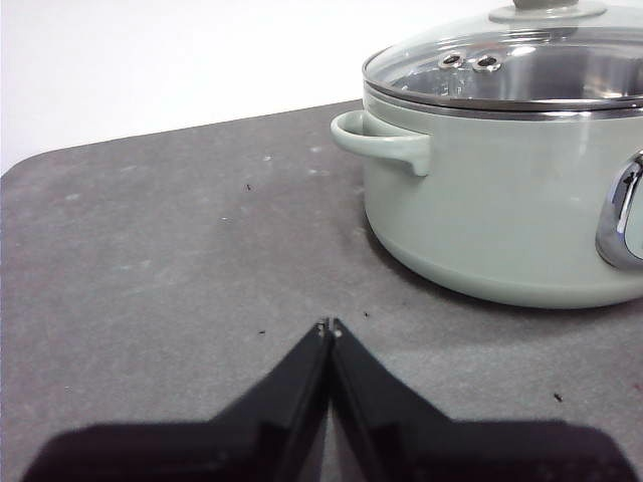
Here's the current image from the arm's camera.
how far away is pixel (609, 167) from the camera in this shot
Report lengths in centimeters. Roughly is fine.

22 cm

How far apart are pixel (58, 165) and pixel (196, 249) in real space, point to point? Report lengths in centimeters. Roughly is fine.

38 cm

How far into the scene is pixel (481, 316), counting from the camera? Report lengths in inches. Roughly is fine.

12 in

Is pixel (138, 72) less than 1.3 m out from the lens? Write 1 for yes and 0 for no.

1

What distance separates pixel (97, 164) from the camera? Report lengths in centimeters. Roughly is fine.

64 cm

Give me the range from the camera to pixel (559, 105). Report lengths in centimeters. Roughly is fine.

22 cm

